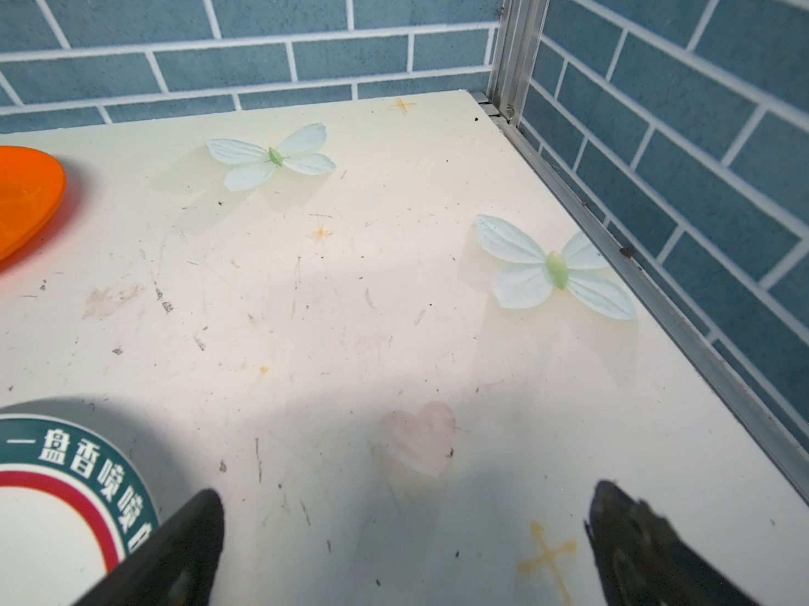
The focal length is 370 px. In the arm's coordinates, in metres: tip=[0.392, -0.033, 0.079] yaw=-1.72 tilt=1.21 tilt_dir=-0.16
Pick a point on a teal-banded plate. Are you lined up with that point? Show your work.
Teal-banded plate: at (7, 506)
Spot straight below the gripper: (394, 558)
Offset right in the image ≈ -0.157 m
Offset up in the image ≈ 0.017 m
Image right, in the arm's axes = (cos(yaw), sin(yaw)) = (cos(-1.72), sin(-1.72)) = (-0.149, -0.989)
Image up, in the arm's axes = (-sin(yaw), cos(yaw)) = (0.989, -0.149)
Move = offset right × image right + offset up × image up = -0.157 × (-0.149, -0.989) + 0.017 × (0.989, -0.149) = (0.040, 0.153) m
New position = tip + move = (0.392, -0.033) + (0.040, 0.153) = (0.432, 0.120) m
Distance to move = √(0.040² + 0.153²) = 0.158 m
Lined up (within 0.02 m)? 0.158 ≥ 0.02, so no
